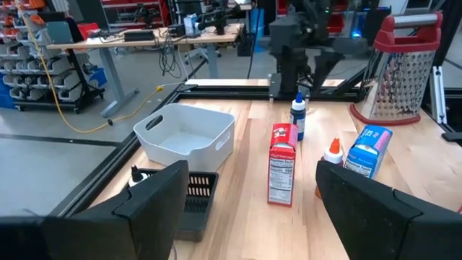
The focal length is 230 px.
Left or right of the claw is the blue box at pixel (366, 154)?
It's right for the blue box at pixel (366, 154).
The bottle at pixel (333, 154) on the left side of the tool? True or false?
false
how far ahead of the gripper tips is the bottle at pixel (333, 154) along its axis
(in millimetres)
About 231 mm.
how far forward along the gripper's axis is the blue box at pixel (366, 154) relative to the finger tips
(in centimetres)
Around 19 cm to go.
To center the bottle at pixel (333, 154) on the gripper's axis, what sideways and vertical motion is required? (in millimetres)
It's 144 mm right and 101 mm down in the gripper's frame.
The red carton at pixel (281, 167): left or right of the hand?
Right.
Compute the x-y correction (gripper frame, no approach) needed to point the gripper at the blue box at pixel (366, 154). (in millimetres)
Go 171 mm right and 81 mm down.
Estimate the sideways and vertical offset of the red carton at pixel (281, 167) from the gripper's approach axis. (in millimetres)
Shift 62 mm right and 113 mm down.
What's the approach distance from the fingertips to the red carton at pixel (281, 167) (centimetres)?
Estimated 21 cm.
